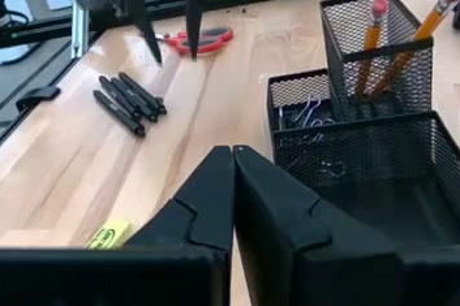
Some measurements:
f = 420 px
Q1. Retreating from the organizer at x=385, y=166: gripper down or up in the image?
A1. Up.

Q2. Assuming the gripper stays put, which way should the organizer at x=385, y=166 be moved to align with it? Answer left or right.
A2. Left.

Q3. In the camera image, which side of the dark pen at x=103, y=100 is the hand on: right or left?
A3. Right.

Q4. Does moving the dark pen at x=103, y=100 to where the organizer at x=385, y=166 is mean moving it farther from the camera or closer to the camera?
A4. Closer.

